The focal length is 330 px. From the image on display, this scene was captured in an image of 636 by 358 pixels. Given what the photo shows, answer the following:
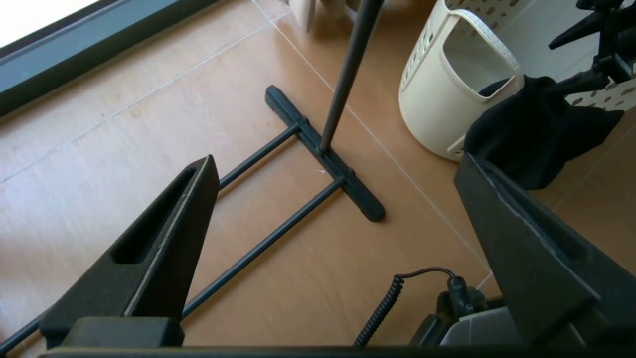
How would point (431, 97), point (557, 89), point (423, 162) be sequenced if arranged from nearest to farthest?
point (557, 89)
point (431, 97)
point (423, 162)

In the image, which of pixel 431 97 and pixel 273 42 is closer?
pixel 431 97

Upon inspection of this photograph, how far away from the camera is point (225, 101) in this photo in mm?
784

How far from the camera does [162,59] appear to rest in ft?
2.616

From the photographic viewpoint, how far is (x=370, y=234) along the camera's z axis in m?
0.732

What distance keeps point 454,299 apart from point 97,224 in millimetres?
708

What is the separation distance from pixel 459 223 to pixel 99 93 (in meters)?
0.903

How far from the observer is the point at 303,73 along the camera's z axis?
82.6 centimetres

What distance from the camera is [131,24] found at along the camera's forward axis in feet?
2.475

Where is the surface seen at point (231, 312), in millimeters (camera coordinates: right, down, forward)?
(-171, 274, 665)

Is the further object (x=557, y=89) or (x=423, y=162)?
(x=423, y=162)

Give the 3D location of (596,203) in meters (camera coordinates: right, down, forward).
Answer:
(0.721, 0.060, 0.816)

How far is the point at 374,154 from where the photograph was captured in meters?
0.786

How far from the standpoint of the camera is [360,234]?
730 mm

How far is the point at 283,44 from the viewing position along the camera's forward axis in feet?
2.761

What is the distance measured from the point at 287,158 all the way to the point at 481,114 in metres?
0.412

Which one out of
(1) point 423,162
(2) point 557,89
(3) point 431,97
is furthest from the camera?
(1) point 423,162

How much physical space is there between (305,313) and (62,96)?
2.452 ft

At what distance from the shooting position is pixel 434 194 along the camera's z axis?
773mm

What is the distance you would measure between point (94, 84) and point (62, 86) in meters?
0.072

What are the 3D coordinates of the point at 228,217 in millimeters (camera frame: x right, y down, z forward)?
(-190, 82, 713)

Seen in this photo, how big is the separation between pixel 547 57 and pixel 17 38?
1210 mm
